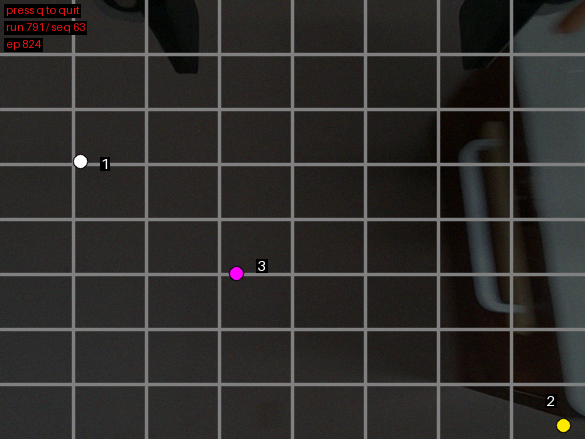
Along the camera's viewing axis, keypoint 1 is 22.2 inches out.
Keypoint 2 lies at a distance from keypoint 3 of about 17.1 inches.
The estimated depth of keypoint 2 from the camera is 20.6 inches.
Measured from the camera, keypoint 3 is 21.3 inches away.
